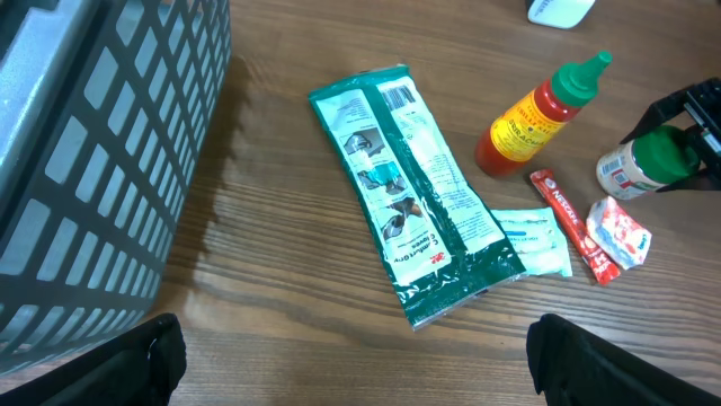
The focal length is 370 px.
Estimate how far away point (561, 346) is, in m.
0.09
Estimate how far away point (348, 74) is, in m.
0.47
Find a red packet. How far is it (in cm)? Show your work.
Location: (604, 268)
Edge pixels: (536, 171), (611, 279)
Size in pixels = sqrt((611 - 536)**2 + (279 - 171)**2) = 131 px
True size ~ 15.2 cm
Distance from the camera = focal length * true size / size in pixels = 370 * 15.2 / 131 = 42.9 cm
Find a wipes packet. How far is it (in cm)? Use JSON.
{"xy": [446, 253], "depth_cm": 37.6}
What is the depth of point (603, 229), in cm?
43.2
